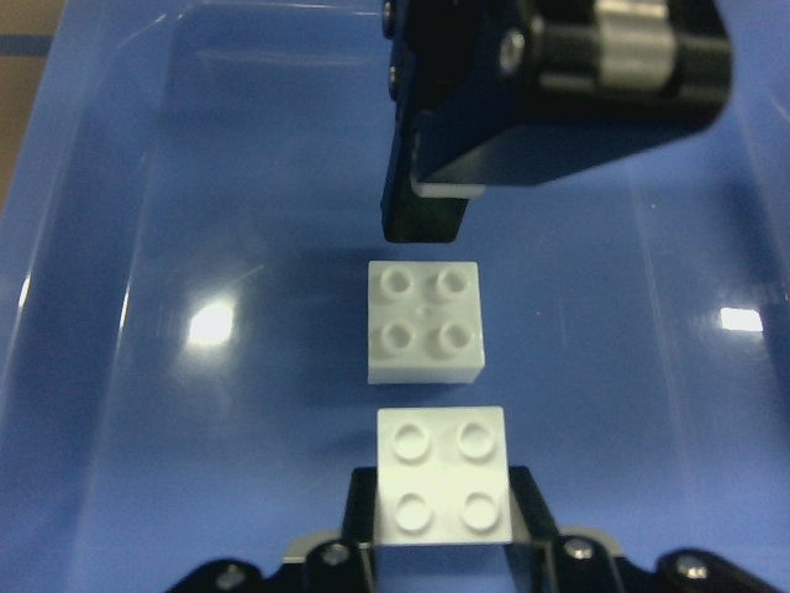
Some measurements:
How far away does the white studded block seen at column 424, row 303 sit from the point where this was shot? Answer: 16.1 cm
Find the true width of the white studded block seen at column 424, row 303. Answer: 3.1 cm
